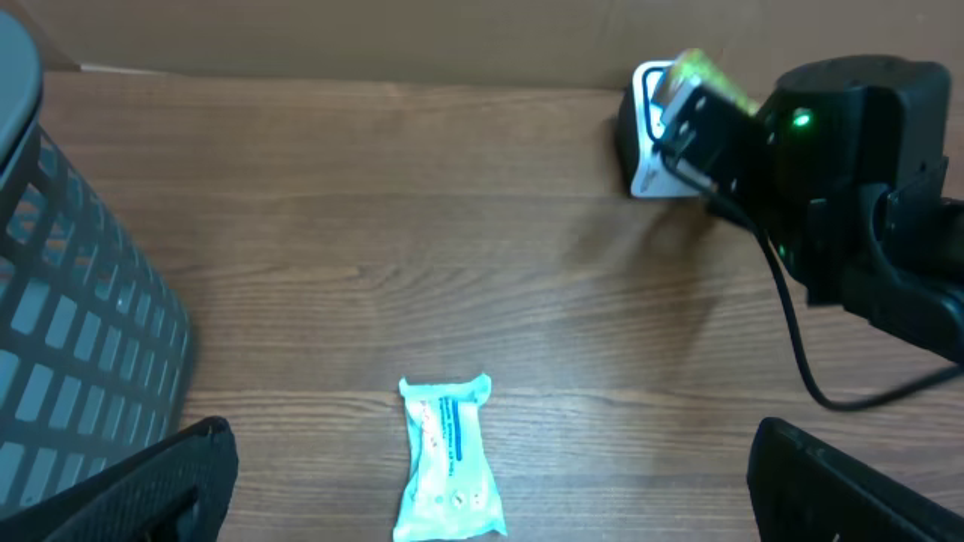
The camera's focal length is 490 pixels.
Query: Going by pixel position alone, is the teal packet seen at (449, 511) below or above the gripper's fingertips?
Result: below
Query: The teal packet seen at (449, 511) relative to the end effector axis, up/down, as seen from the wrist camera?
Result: down by 250 mm
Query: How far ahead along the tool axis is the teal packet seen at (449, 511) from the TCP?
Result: 179 mm
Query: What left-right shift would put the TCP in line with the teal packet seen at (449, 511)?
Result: left by 26 mm
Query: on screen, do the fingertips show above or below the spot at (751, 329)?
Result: below
